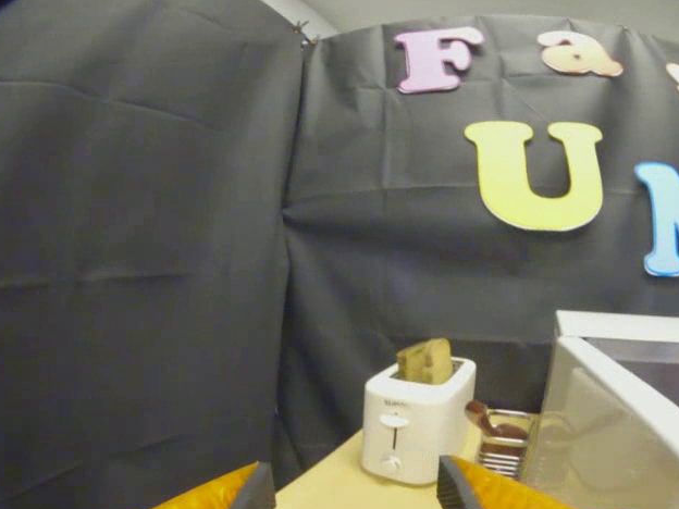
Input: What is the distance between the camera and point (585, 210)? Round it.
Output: Point (585, 210) lies at roughly 66 cm from the camera.
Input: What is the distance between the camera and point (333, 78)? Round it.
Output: Point (333, 78) lies at roughly 103 cm from the camera.
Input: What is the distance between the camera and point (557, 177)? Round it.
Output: Point (557, 177) lies at roughly 70 cm from the camera.
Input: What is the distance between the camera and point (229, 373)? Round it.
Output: Point (229, 373) lies at roughly 72 cm from the camera.
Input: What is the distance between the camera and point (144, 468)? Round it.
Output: Point (144, 468) lies at roughly 49 cm from the camera.
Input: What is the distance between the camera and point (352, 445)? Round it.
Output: Point (352, 445) lies at roughly 53 cm from the camera.
